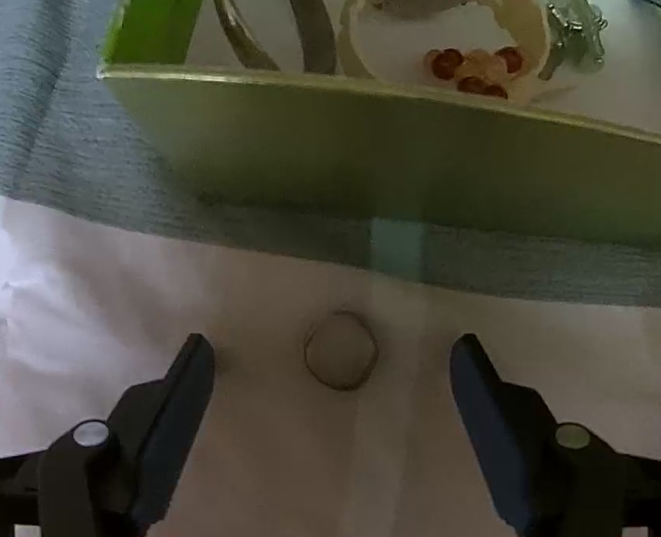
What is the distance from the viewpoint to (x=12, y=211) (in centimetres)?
13.3

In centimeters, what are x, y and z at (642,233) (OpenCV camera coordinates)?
(9.5, -0.8, 12.4)

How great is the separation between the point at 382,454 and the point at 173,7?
4.98 inches

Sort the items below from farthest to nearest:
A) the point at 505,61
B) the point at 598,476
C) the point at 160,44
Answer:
the point at 505,61 → the point at 160,44 → the point at 598,476

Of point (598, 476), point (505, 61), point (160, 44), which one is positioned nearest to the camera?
point (598, 476)

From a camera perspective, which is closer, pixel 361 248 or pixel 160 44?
pixel 160 44

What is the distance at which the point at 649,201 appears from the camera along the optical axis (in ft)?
0.314

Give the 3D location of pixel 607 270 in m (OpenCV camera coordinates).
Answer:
(0.091, 0.003, 0.138)

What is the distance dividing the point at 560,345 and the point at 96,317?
14.0cm

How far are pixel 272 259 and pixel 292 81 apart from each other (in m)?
0.074

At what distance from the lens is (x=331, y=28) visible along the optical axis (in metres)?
0.145

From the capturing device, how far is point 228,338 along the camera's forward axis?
13.2cm

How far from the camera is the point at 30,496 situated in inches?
2.56

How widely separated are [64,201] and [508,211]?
133 mm

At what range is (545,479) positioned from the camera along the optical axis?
0.070m

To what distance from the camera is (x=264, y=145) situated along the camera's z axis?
0.092 metres

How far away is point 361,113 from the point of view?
0.244 ft

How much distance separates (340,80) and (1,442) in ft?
0.491

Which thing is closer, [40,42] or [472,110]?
[472,110]

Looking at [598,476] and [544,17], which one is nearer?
[598,476]

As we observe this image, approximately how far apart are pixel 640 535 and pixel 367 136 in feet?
0.534

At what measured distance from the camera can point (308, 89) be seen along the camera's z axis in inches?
2.69

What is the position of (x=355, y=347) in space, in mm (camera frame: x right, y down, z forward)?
(7, 22, 133)
